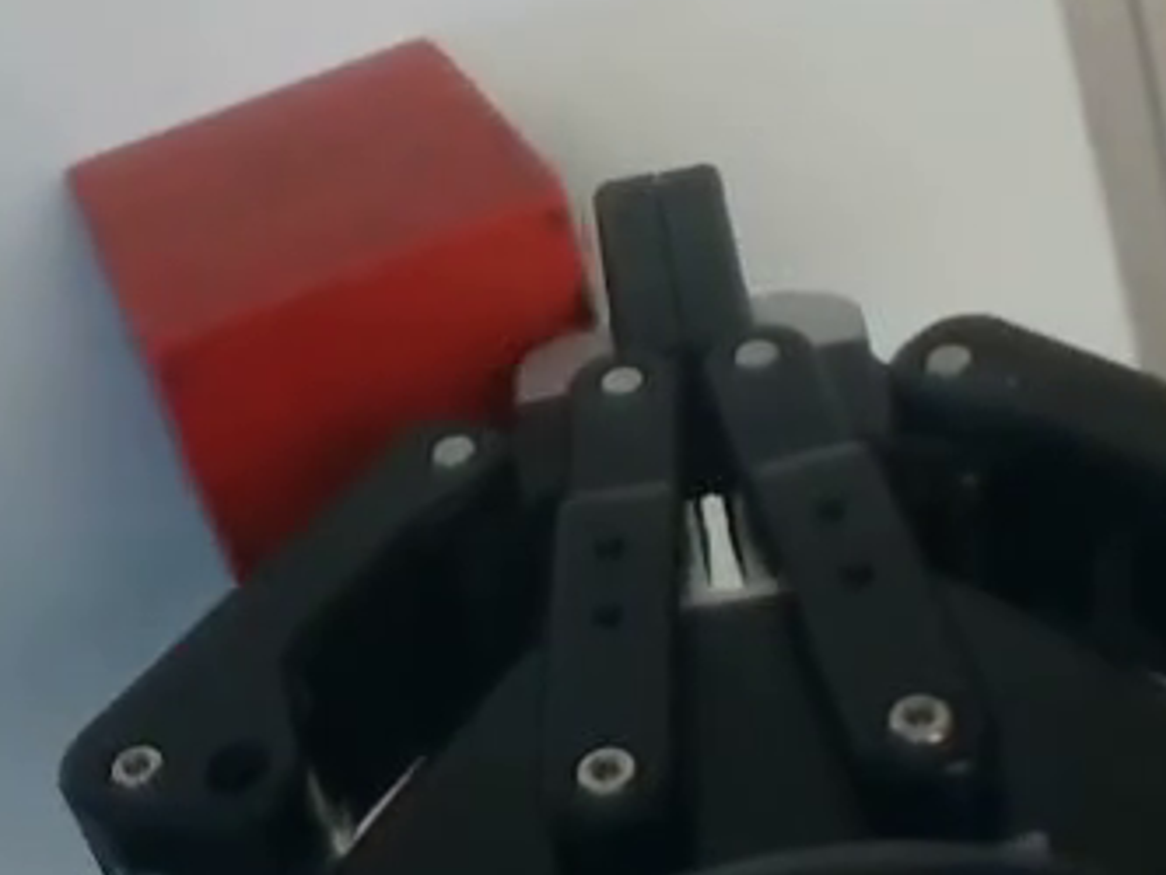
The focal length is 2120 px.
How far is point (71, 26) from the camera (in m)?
0.252
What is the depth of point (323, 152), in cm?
24.5
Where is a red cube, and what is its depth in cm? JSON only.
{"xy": [337, 253], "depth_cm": 22.4}
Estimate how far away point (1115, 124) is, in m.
0.312
